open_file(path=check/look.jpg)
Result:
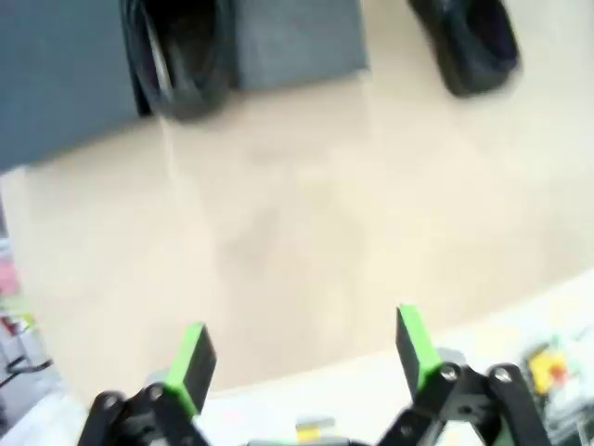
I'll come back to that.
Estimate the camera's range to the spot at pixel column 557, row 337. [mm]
The spot at pixel column 557, row 337 sits about 550 millimeters away.
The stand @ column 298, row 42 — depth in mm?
The camera is 280 millimeters from the stand @ column 298, row 42.
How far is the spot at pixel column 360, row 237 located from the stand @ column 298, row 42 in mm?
Roughly 218 millimeters.
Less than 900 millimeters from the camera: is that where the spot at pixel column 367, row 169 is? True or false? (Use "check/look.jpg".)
true
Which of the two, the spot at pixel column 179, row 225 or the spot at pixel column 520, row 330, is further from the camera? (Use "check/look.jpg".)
Looks like the spot at pixel column 520, row 330.
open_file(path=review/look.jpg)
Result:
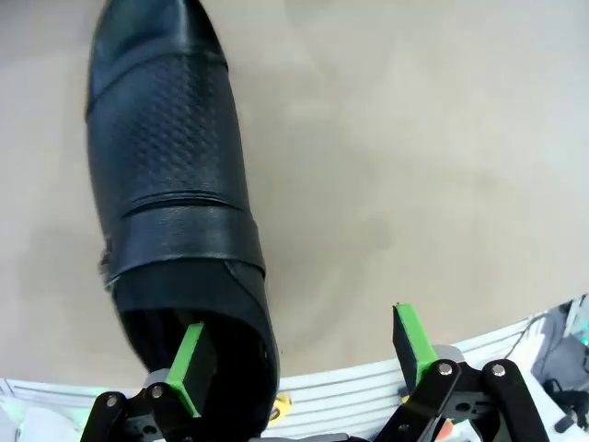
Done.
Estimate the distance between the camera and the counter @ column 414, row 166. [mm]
Around 222 millimeters.
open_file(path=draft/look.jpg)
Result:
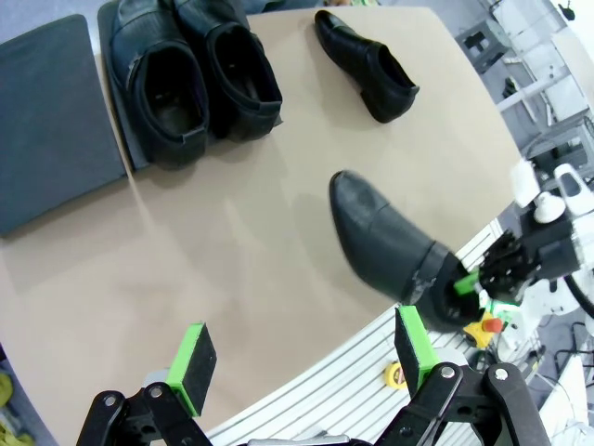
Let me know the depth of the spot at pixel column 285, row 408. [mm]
Around 576 millimeters.
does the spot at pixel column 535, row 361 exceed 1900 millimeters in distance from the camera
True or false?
false
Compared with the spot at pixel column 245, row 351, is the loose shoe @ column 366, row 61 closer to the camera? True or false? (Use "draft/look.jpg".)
false
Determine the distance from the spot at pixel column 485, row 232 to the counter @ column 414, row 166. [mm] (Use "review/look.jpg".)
That's roughly 96 millimeters.
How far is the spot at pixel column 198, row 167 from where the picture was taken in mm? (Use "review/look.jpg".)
That's 132 millimeters.
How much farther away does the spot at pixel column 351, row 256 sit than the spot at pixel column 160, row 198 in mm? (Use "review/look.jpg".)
by 111 millimeters
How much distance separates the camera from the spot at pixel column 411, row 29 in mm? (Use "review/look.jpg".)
191 millimeters.
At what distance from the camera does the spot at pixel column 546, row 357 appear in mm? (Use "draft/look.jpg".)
Maybe 2016 millimeters.
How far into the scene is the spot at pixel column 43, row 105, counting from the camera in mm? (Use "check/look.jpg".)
Maybe 265 millimeters.
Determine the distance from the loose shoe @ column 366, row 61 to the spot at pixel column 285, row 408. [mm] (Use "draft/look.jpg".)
It comes to 656 millimeters.
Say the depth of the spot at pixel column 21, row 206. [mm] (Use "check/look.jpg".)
It's about 349 millimeters away.
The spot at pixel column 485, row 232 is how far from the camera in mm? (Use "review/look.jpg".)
The depth is 253 millimeters.
